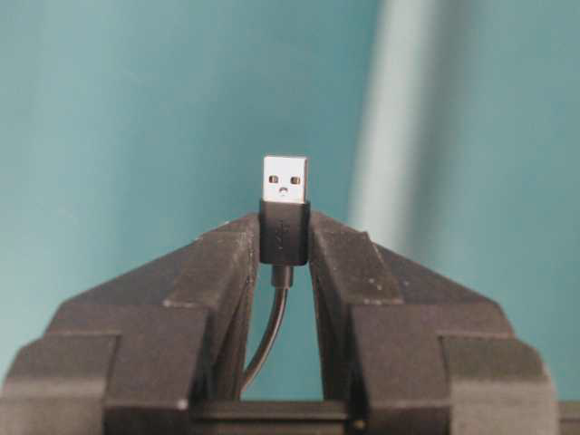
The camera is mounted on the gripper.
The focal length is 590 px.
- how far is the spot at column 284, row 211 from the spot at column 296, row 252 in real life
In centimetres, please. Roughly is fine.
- Around 1 centimetre.
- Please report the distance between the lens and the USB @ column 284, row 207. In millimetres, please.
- Around 140 millimetres.
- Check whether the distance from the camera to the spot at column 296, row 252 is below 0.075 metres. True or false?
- False.
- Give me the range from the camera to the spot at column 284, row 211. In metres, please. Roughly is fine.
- Around 0.14 metres.
